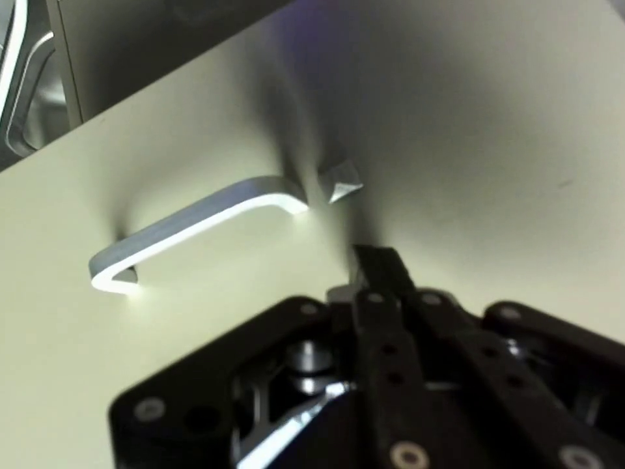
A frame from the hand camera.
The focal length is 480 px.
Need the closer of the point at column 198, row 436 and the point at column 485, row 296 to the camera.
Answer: the point at column 198, row 436
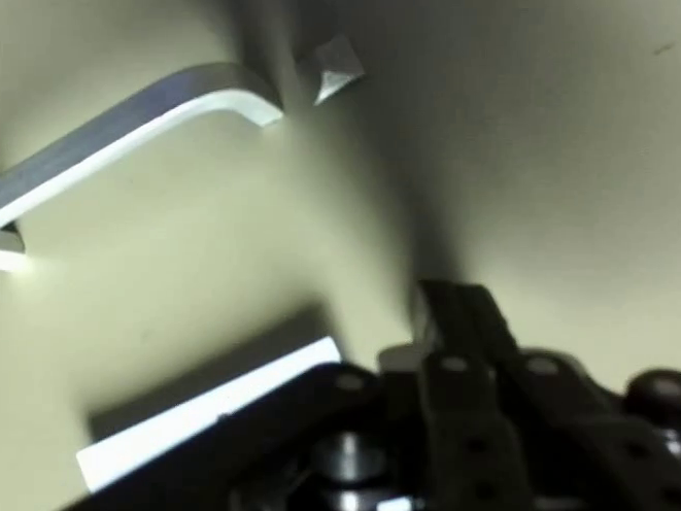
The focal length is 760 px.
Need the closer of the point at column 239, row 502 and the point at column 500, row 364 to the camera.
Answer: the point at column 239, row 502
